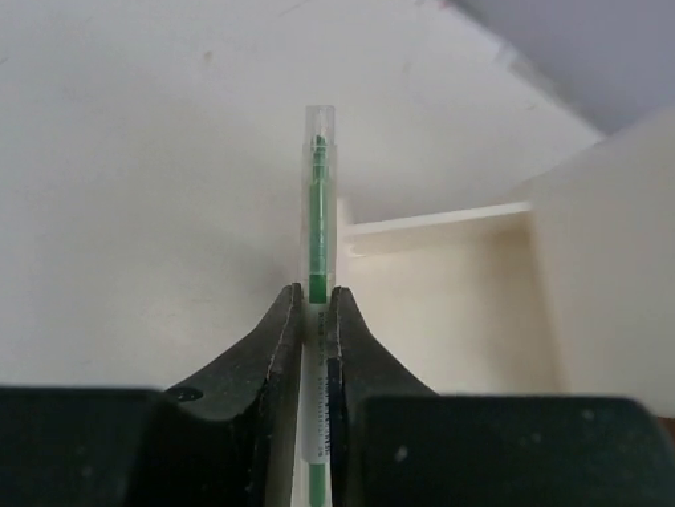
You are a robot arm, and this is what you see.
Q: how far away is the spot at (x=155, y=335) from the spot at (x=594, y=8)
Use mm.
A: 459 mm
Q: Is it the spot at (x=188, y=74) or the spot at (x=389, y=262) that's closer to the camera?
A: the spot at (x=389, y=262)
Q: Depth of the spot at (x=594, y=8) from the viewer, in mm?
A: 455 mm
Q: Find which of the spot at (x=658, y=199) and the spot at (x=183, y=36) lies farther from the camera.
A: the spot at (x=183, y=36)
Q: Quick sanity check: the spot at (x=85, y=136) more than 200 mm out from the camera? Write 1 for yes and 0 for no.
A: 1
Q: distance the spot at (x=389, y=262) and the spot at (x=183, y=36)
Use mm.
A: 244 mm
